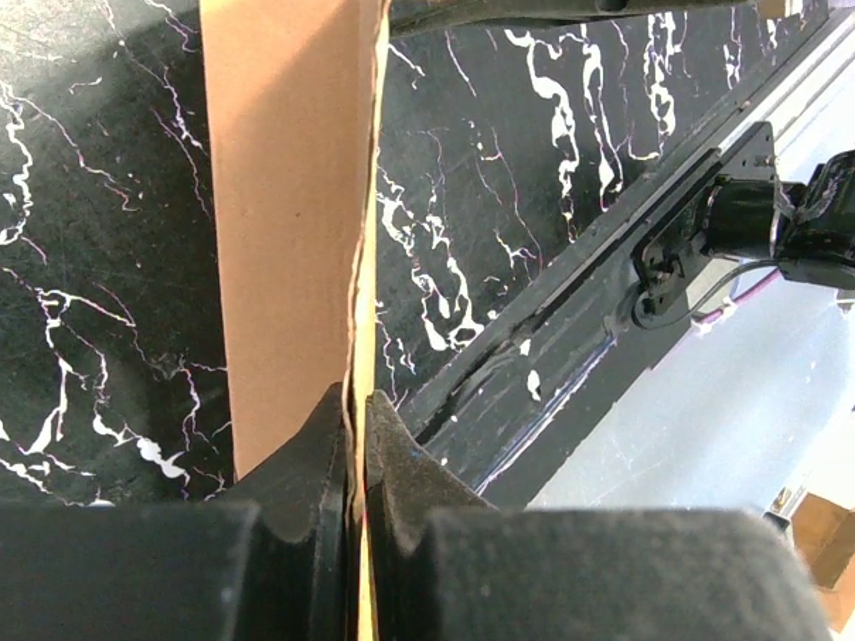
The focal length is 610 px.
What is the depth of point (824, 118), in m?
0.60
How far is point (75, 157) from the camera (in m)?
0.24
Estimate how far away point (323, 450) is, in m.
0.10
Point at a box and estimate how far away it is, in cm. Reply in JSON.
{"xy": [830, 528], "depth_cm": 186.6}
